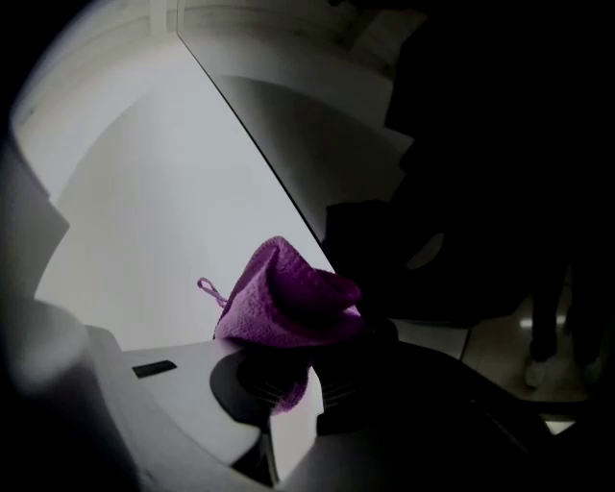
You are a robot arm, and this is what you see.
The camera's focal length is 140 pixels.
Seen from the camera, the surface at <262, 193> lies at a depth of 19.6 cm.
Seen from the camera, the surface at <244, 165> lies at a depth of 19.3 cm.
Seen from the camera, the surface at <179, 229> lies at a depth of 16.3 cm.
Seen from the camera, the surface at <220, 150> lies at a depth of 18.7 cm.
